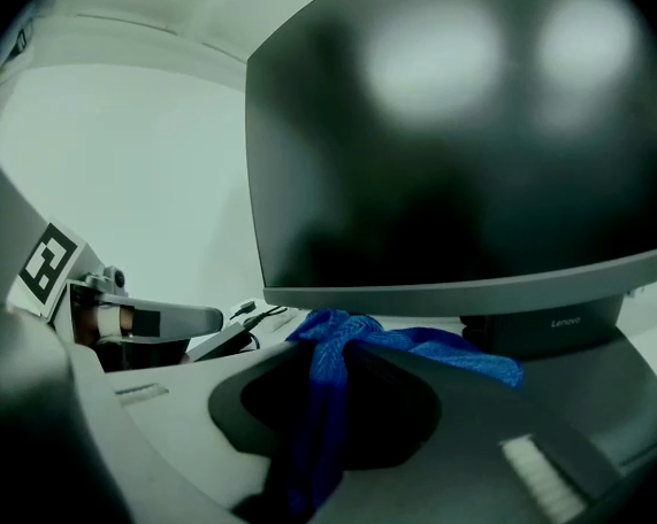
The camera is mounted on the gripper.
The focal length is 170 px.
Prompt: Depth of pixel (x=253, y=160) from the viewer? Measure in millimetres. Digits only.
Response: 131

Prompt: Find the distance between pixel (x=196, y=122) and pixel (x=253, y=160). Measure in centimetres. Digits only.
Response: 125.2

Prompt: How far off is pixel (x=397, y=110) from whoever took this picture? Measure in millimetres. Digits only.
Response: 82

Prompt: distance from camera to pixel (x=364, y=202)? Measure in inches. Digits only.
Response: 4.0

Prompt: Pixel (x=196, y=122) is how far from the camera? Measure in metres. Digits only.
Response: 0.743

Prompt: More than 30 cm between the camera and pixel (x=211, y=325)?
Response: nope

